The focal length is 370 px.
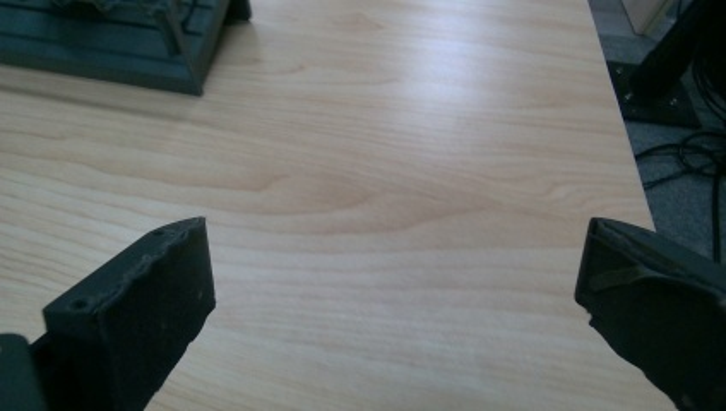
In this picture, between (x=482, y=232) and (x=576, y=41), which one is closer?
(x=482, y=232)

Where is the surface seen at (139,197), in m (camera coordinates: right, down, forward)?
(-0.119, -0.004, 0.198)

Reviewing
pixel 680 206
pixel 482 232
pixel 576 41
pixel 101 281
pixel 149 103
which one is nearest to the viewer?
pixel 101 281

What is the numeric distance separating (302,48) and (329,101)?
6.2 cm

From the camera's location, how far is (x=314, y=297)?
17.0 cm

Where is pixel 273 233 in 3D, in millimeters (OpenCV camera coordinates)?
(-45, 14, 187)

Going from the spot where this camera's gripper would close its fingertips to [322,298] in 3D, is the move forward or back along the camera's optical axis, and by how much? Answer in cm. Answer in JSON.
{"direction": "forward", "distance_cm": 5.7}

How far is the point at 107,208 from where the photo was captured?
0.635 ft

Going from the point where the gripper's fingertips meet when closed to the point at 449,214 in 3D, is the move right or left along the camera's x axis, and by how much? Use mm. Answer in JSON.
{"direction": "right", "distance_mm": 37}

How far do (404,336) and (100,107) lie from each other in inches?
9.15

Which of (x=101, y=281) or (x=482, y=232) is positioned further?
(x=482, y=232)

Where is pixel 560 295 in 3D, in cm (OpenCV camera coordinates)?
(9.3, 4.2, 17.3)

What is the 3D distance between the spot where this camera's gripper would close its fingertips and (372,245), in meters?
0.074

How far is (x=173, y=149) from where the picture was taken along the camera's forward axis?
21.7cm

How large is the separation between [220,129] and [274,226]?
0.080 metres

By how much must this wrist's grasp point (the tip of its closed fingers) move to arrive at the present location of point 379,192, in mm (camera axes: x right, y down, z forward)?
(0, -13, 91)

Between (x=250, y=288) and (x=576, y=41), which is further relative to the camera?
(x=576, y=41)

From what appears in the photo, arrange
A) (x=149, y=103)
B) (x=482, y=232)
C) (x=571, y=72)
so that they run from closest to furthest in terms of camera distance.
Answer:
(x=482, y=232)
(x=149, y=103)
(x=571, y=72)

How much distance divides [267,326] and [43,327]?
95 millimetres

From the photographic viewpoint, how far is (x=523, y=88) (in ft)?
0.836

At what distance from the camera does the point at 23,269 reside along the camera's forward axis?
174 millimetres

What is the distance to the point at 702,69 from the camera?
1.247 m

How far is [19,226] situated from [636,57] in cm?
184.5

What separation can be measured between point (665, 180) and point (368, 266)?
134.4 cm

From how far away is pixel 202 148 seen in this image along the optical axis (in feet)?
0.714

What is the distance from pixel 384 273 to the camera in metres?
0.177

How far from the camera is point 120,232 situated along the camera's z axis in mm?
186
